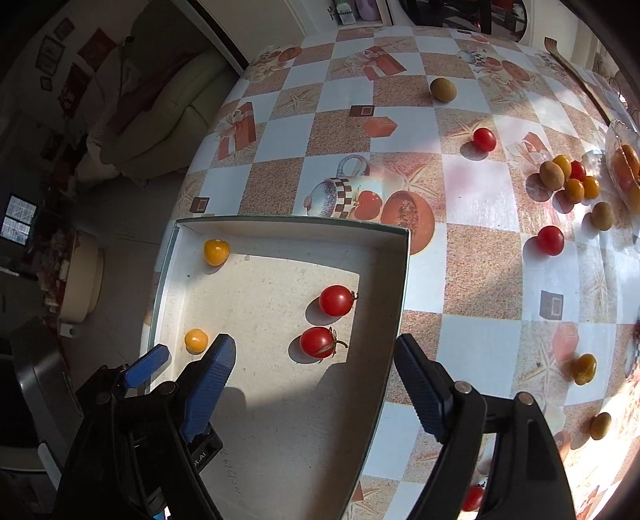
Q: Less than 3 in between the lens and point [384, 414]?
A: no
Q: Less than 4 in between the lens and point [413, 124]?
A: no
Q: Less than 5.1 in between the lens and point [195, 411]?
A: yes
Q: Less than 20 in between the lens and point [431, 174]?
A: yes
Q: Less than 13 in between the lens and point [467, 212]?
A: yes
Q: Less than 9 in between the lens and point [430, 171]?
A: yes
